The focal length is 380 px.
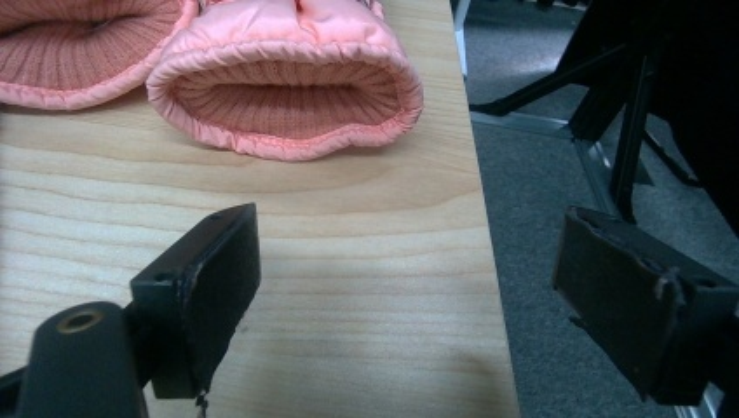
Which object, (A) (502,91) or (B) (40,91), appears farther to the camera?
(A) (502,91)

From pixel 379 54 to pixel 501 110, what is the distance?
117.9 cm

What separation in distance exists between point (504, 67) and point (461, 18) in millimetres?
276

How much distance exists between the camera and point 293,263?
5.12 inches

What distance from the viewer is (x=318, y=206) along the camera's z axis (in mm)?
147

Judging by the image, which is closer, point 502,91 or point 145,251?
point 145,251

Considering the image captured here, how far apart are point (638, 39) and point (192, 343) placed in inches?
48.81

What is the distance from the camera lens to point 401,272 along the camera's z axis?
0.133m

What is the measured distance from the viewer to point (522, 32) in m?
1.663

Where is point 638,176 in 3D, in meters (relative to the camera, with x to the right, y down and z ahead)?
(0.827, -0.097, 1.152)

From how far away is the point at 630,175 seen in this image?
3.329 feet

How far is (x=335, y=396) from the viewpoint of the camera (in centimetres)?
10.5

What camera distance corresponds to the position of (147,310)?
0.206ft

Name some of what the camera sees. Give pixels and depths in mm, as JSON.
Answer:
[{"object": "grey floor", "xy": [567, 175], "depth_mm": 1107}]

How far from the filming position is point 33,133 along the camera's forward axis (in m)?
0.153

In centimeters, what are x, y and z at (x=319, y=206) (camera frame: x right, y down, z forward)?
(-1.9, -0.1, 14.7)

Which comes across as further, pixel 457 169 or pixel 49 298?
pixel 457 169

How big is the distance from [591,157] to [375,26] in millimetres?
1246
